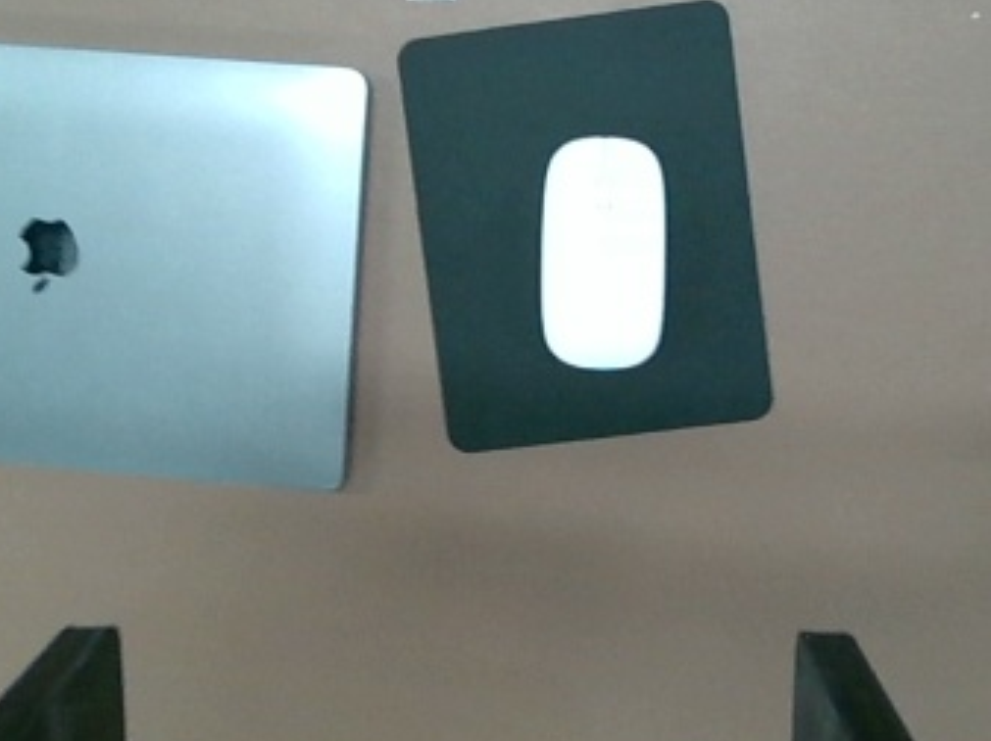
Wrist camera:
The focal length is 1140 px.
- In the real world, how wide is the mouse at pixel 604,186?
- 6.0 cm
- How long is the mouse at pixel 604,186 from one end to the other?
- 11.4 cm
